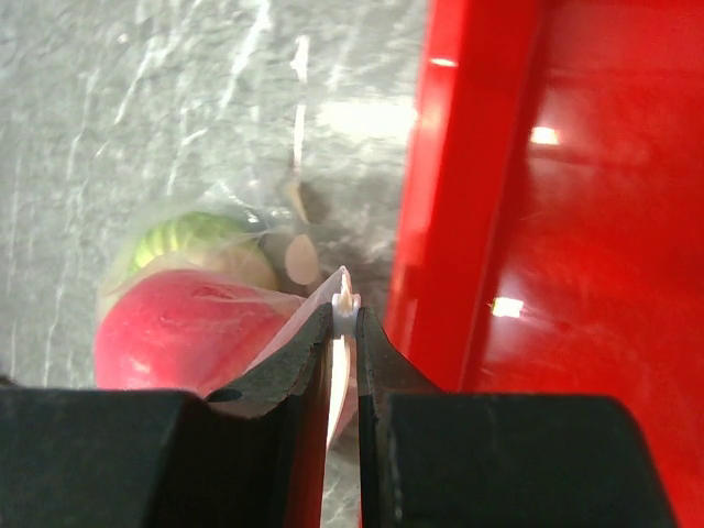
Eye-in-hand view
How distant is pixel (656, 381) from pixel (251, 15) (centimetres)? Around 30.7 cm, point to point.
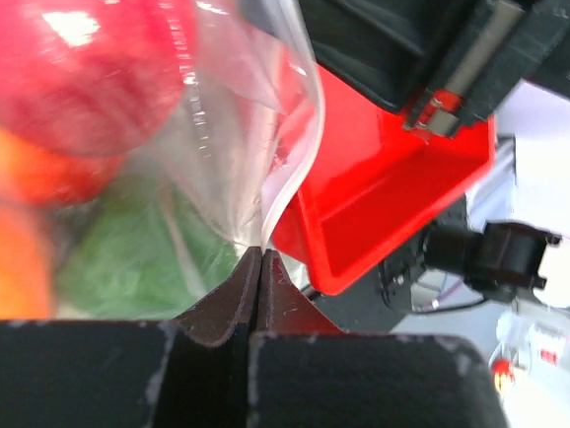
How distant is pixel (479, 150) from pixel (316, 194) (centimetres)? Around 20.9 cm, point to point.
